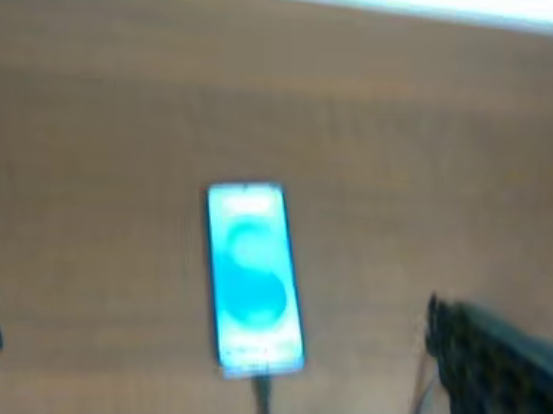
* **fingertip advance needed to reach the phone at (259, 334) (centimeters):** 22.5
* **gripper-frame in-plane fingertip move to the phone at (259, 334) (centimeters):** 3.1 right / 24.5 down
